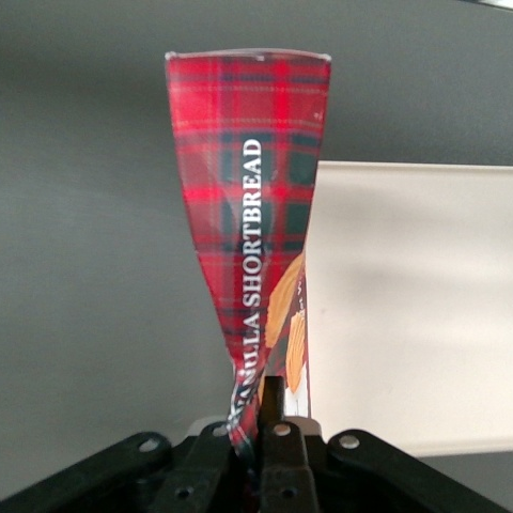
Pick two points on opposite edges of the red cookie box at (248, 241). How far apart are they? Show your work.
Real span ≈ 10.1 cm
Edges: (248, 51), (248, 453)
Span in pixels = 453 − 51 = 402 px
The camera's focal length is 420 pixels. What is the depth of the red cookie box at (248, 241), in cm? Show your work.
Distance = focal length × real span ÷ span in pixels = 420 × 10.1 ÷ 402 = 10.6 cm
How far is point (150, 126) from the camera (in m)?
0.333
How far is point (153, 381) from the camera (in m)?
0.357
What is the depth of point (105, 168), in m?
0.333
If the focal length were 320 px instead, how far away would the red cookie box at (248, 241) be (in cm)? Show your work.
Distance = focal length × real span ÷ span in pixels = 320 × 10.1 ÷ 402 = 8.0 cm
